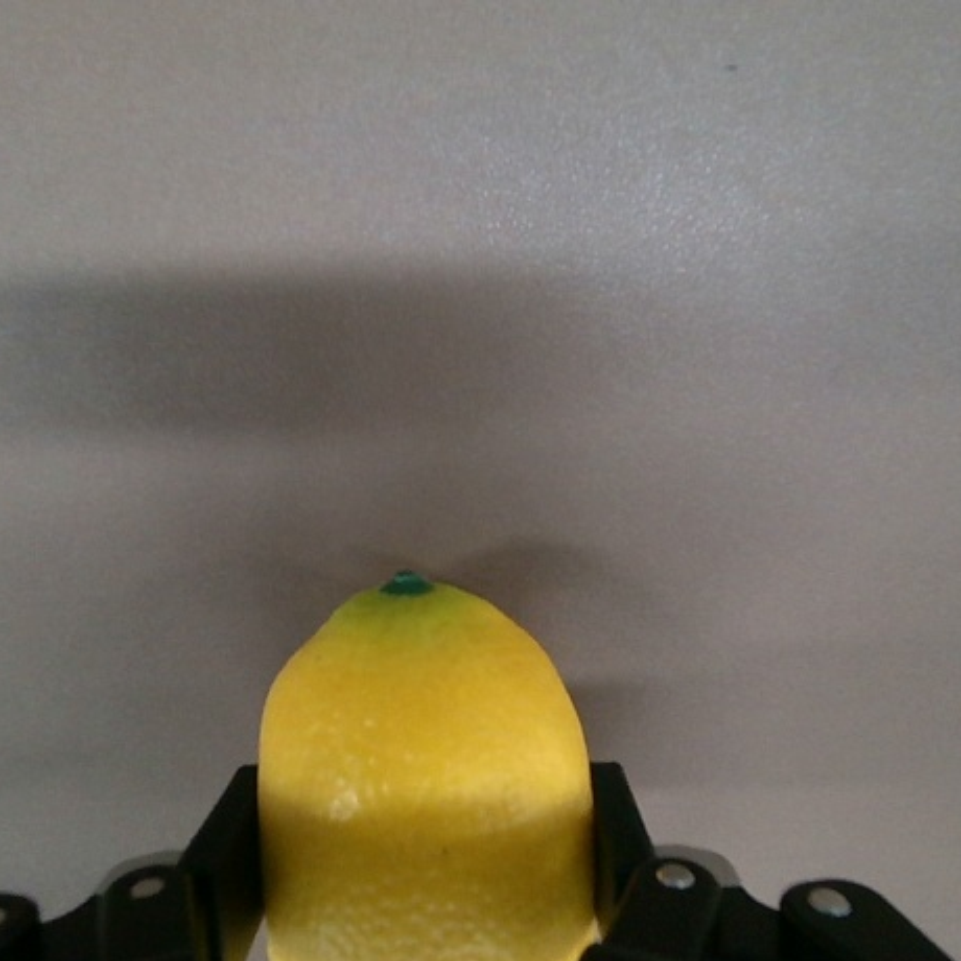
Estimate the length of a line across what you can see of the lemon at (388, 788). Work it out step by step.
True size ≈ 5.5 cm
Edges: (260, 792), (588, 784)
Apparent size = √((588 − 260)² + (792 − 784)²) = 328 px
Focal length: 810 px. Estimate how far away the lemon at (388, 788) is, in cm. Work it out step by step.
Depth = focal length × true size ÷ apparent size = 810 × 5.5 ÷ 328 = 13.6 cm
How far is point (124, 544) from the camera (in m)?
0.161
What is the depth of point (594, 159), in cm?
14.3
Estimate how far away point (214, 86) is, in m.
0.138
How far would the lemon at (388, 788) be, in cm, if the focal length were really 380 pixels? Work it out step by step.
Depth = focal length × true size ÷ apparent size = 380 × 5.5 ÷ 328 = 6.4 cm
